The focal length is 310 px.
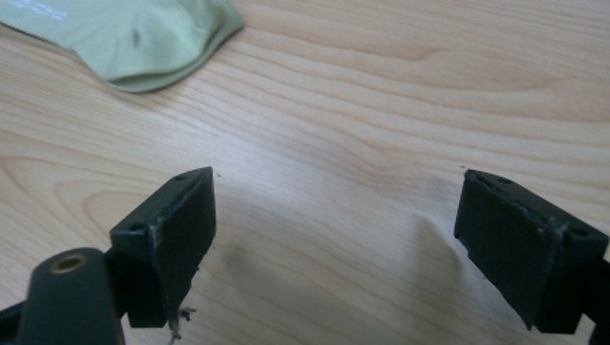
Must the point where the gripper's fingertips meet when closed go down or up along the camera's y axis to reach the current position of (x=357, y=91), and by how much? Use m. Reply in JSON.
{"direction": "up", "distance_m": 0.043}

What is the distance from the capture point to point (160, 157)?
5.00 inches

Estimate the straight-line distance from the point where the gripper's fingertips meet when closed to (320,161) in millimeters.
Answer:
16

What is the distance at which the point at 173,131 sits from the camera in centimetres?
13.3

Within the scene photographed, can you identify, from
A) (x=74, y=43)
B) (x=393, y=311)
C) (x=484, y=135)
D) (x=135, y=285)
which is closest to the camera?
(x=135, y=285)

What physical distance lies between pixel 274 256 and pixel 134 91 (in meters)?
0.100

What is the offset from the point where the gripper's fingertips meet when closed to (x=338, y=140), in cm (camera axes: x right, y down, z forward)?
(0.5, -2.0, 1.6)

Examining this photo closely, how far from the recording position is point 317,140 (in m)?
0.129

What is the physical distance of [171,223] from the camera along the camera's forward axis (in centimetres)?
6.9

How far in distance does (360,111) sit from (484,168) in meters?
0.054

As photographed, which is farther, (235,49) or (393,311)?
(235,49)

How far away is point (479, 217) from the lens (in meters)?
0.082

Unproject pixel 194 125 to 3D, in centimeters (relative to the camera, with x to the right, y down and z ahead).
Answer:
(-4.7, -2.0, 13.4)

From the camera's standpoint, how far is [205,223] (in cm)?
8.8

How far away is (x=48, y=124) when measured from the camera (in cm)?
13.7

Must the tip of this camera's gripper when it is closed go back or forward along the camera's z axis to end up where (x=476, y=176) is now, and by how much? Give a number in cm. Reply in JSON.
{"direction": "back", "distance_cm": 2.8}

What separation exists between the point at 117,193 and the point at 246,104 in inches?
2.49

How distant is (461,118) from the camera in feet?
0.434

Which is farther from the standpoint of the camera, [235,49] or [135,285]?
[235,49]

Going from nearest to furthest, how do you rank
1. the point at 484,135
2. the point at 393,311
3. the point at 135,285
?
the point at 135,285 → the point at 393,311 → the point at 484,135

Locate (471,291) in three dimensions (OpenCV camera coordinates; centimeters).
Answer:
(5.3, 3.8, 9.9)

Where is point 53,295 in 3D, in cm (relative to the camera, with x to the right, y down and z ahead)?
(-4.2, 2.1, 5.2)

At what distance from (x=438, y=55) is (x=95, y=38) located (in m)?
0.169

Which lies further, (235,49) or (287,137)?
(235,49)

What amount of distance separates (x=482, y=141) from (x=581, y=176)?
3.7cm

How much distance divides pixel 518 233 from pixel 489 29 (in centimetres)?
13.3

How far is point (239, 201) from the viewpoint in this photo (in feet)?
0.381
